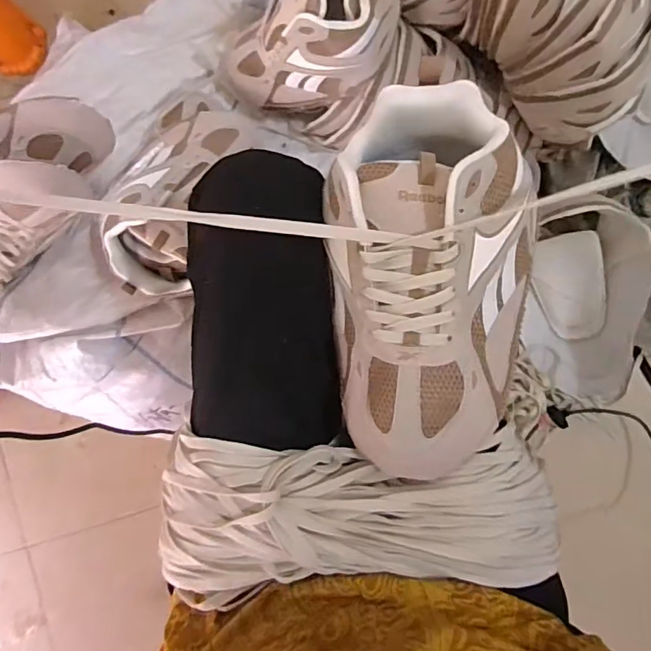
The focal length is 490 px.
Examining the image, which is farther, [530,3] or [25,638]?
[25,638]

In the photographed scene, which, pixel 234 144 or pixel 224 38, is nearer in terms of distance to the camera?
pixel 234 144

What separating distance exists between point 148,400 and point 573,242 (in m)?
0.61

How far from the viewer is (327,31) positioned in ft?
1.66

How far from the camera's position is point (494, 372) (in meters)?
0.35

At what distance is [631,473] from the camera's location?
721 mm

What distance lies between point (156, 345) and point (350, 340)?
0.38 meters

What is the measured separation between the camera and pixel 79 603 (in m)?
0.78

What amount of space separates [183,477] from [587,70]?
1.784ft

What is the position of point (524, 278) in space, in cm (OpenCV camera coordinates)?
(14.8, -3.5, 36.6)

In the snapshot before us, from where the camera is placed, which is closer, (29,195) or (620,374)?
(29,195)

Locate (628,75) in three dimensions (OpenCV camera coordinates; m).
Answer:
(0.300, -0.248, 0.480)

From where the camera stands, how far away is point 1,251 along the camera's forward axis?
1.906 feet

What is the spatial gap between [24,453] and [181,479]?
0.52m

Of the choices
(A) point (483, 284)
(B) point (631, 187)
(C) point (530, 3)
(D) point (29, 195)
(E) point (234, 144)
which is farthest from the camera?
(B) point (631, 187)

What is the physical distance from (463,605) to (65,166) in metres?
0.56

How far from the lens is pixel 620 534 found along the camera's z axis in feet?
2.45

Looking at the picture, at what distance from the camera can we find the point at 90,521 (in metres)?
0.77

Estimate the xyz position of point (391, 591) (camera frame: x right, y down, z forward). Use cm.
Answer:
(4.5, 18.1, 34.5)

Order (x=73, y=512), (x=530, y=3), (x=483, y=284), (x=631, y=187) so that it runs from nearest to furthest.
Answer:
1. (x=483, y=284)
2. (x=530, y=3)
3. (x=631, y=187)
4. (x=73, y=512)

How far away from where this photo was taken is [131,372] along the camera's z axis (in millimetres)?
644

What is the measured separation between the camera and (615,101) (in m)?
0.51

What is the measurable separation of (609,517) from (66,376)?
0.80 m
